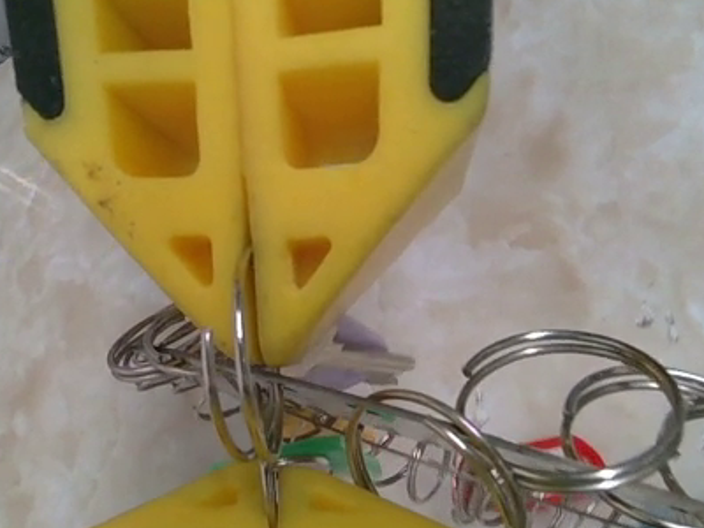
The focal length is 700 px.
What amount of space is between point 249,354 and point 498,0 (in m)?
0.33

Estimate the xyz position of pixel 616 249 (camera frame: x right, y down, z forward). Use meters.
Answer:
(0.104, -0.006, 0.286)

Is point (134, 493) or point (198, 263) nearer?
point (198, 263)

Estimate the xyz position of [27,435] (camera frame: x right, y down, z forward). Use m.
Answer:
(-0.196, 0.104, 0.400)

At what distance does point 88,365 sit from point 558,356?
265mm

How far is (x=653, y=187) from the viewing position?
28.9 centimetres

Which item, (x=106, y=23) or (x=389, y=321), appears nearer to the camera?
(x=106, y=23)

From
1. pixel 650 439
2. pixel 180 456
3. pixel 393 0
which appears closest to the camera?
pixel 393 0

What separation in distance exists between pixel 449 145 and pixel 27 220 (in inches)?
19.00

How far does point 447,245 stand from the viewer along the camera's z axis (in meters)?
0.32

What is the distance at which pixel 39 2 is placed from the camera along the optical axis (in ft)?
0.23

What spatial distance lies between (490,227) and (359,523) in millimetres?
250

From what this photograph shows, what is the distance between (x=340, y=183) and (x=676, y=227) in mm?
242

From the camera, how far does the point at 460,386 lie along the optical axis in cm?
29.4

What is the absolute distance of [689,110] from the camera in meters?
0.29

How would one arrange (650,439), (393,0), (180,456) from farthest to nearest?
(180,456), (650,439), (393,0)

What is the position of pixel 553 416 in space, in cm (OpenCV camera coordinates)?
(7.5, 5.7, 27.3)

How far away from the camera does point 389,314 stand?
1.053 ft

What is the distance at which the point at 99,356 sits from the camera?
39.6 cm

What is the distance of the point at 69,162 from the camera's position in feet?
0.24

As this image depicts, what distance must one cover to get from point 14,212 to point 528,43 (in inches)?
14.85

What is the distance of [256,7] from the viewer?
0.07 metres

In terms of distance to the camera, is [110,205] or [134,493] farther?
[134,493]
